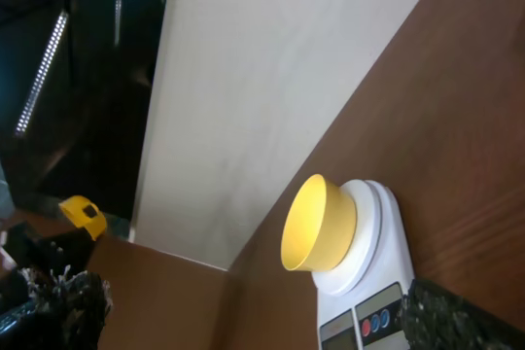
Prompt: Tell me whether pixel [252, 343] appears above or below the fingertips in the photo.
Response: In the photo, pixel [252, 343] is below the fingertips.

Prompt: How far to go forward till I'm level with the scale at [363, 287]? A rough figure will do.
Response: It's 17cm.

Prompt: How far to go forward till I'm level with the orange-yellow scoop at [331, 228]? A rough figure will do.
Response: It's 20cm.

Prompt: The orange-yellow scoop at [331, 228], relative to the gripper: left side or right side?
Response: My answer: right.

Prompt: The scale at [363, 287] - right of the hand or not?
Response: yes

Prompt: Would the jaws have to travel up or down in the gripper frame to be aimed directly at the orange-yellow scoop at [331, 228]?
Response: You'd move down.

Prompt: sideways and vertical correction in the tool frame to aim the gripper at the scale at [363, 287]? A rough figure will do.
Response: It's 11cm right and 17cm down.

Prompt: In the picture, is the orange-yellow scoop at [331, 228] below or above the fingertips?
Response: In the picture, the orange-yellow scoop at [331, 228] is above the fingertips.

